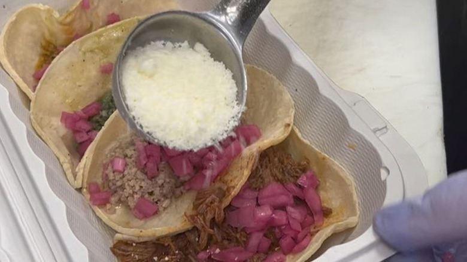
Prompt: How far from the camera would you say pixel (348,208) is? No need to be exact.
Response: 39cm

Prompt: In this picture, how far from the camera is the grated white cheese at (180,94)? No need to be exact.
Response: 38cm

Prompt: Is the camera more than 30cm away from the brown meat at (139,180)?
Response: Yes

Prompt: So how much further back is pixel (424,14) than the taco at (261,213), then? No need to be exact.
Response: 10cm

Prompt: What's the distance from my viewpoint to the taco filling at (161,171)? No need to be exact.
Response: 40cm

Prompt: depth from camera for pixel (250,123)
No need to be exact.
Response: 42cm

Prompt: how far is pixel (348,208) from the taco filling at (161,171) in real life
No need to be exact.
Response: 8cm

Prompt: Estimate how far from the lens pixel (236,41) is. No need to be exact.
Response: 38cm

